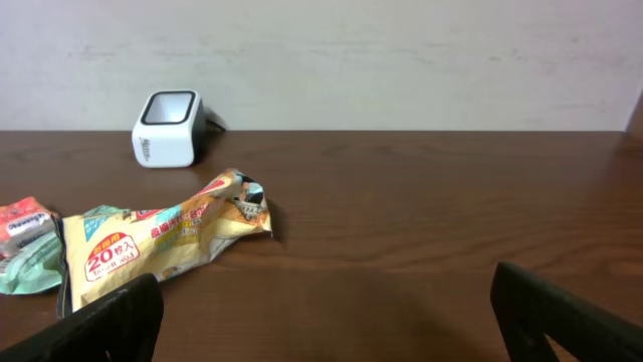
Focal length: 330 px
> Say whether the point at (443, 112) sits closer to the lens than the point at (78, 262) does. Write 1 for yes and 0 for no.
0
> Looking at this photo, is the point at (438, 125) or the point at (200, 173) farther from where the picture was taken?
point at (438, 125)
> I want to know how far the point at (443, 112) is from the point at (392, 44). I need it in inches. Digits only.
6.3
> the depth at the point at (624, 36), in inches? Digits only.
21.0
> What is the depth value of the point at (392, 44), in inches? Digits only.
21.5
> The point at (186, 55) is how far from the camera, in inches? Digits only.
22.1
